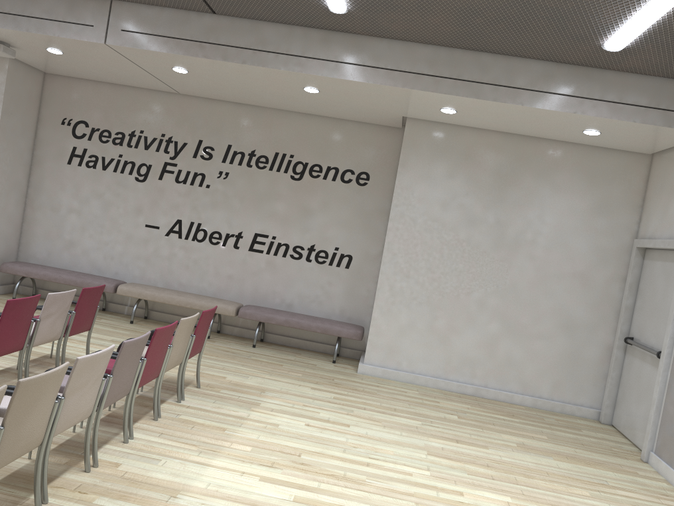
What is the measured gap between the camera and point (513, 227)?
25.5ft

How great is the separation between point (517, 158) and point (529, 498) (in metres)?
4.46

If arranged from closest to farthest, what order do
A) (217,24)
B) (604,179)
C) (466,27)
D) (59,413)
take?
1. (59,413)
2. (466,27)
3. (217,24)
4. (604,179)

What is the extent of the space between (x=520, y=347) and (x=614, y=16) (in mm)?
4355

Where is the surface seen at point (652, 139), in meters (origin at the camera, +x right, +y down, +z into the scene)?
(3.59, -1.30, 6.70)

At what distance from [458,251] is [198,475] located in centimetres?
479

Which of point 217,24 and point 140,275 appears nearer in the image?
point 217,24

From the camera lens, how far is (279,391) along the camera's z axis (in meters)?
6.53

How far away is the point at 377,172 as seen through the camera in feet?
28.8

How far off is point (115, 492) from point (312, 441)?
1.88 meters

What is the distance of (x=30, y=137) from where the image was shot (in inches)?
362

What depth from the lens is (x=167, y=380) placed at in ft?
20.5

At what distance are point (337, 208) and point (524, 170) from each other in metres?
2.72

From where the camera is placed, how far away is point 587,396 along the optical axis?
25.4 feet

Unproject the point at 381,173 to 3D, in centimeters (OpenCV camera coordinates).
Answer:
(66, -118, 878)

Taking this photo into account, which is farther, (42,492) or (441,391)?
(441,391)

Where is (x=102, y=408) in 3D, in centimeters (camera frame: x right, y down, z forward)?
(-160, 106, 402)

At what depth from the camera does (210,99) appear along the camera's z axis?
901 centimetres

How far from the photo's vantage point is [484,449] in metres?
5.77

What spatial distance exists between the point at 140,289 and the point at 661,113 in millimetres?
7015

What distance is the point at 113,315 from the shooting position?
8.93m

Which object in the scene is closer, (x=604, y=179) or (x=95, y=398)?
(x=95, y=398)

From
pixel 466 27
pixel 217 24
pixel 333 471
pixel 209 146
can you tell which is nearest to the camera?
pixel 333 471
